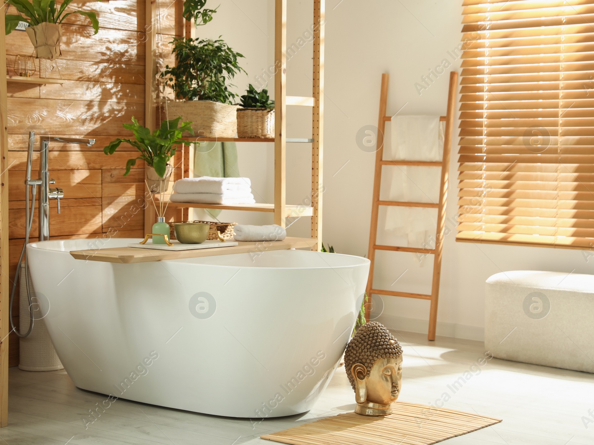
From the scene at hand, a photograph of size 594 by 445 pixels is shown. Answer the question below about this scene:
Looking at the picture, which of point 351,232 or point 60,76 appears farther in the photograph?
point 351,232

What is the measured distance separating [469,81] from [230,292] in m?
2.50

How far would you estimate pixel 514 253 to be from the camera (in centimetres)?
435

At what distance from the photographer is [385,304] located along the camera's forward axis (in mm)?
4846

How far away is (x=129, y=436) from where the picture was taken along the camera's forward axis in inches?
104

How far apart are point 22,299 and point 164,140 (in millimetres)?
1103

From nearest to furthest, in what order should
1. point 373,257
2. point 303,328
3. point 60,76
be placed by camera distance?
point 303,328, point 60,76, point 373,257

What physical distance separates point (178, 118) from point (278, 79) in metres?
0.57

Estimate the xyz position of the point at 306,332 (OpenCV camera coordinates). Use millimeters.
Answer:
(37, 421, 2700)

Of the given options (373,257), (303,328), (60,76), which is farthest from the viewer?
(373,257)

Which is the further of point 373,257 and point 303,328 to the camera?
point 373,257

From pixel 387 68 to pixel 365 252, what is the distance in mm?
1273

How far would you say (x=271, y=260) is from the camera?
337cm

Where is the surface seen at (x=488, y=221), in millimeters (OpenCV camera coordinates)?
(1192, -8, 4401)

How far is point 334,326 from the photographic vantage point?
9.08ft

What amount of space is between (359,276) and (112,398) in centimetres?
125

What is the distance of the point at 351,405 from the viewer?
10.1ft

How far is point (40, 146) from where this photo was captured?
3.67 metres

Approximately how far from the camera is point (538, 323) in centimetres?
382

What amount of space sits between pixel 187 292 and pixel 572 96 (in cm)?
266

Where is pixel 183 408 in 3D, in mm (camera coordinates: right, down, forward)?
(-471, 775, 2921)

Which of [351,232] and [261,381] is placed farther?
[351,232]

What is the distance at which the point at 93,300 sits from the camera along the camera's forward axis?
117 inches
